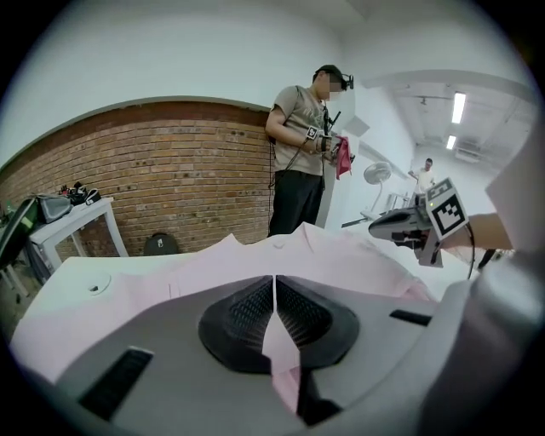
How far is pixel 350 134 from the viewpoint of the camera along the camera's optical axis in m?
1.276

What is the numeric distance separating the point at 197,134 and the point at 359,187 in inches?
99.07

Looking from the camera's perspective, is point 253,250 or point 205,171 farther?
point 205,171

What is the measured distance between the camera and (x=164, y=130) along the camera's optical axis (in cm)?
68.1

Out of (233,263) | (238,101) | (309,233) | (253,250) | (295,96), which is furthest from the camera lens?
(238,101)

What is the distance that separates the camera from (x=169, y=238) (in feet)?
3.053

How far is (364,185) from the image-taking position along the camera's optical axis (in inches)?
84.13

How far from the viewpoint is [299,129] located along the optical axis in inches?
27.39

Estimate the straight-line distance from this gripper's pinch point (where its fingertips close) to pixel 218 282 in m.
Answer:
0.120

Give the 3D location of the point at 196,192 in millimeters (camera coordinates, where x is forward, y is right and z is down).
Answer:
(966, -637, -186)

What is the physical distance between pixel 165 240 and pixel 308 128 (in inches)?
54.13

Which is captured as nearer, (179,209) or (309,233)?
(309,233)

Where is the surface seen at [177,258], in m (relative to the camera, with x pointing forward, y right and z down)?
(0.206, -0.183, 0.085)

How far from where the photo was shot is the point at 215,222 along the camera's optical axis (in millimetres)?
1138

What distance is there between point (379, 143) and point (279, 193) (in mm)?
2431

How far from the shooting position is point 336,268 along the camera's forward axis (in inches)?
8.59

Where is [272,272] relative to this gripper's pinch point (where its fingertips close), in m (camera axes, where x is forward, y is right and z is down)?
(0.099, -0.010, 0.045)

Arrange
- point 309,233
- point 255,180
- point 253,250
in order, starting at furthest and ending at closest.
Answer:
point 255,180
point 309,233
point 253,250

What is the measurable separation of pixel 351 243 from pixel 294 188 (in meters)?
0.512

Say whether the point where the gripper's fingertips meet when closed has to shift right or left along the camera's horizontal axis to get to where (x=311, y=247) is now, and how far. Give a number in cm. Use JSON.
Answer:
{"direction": "right", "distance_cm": 8.2}

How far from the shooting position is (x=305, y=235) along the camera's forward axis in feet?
1.088

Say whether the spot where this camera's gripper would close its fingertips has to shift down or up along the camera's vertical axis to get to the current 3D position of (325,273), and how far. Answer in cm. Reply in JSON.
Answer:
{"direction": "down", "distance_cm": 5.2}

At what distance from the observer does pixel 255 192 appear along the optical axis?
1.222 meters

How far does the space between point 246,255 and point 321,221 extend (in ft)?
5.206

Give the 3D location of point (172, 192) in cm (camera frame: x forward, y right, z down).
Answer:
(87.1, -80.8, -18.0)

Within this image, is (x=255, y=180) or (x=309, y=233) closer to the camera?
(x=309, y=233)

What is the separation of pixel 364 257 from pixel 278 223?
1.978 feet
